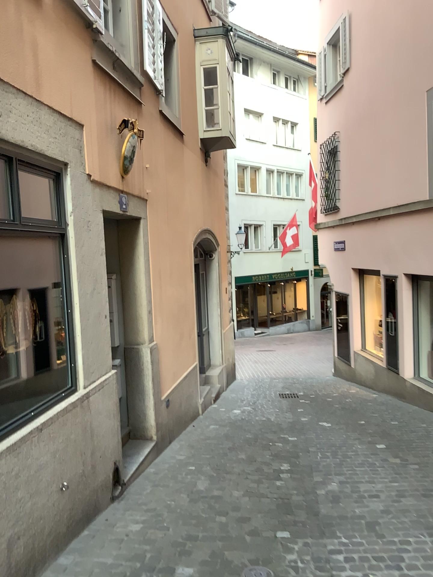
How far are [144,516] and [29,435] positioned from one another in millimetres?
1424

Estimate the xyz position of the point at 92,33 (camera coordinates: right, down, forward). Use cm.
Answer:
(-101, -204, 389)

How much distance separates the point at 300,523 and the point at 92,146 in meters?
3.30

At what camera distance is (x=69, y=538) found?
3297mm

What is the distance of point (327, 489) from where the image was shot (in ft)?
13.7

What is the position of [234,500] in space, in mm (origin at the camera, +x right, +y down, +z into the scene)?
(142, 1765, 3992)

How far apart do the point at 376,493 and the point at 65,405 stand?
105 inches

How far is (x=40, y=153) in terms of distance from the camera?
310 centimetres

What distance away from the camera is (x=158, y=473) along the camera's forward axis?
4676mm

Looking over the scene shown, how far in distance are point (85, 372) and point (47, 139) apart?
1695mm

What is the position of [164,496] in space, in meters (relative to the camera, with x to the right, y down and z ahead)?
(-0.45, 1.78, 4.12)

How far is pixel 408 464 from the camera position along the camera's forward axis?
4.71 meters

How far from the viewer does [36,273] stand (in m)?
3.33

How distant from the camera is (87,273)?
149 inches

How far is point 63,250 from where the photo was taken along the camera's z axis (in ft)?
11.6

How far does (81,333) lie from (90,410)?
0.58 meters

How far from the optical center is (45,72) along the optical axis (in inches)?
125
